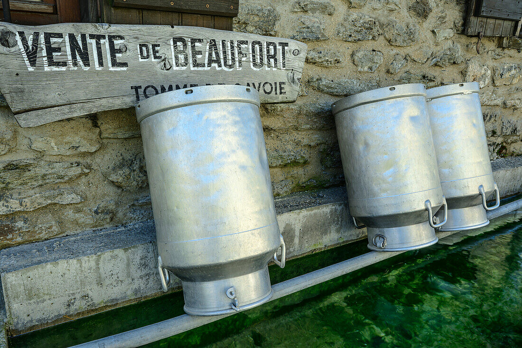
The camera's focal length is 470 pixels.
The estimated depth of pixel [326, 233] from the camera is 164.5 centimeters.
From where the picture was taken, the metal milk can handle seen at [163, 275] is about 118.5 centimeters away.
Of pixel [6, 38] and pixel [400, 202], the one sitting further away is pixel [400, 202].
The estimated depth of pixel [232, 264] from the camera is 111.3 centimeters.
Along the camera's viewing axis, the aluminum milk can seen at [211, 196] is 109.7 centimeters out.
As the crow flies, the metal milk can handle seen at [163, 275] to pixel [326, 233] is 66.2 centimeters.
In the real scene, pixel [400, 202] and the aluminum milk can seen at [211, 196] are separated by 60.1 centimeters, point to point.
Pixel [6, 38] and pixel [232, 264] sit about 77.6 centimeters from each other.
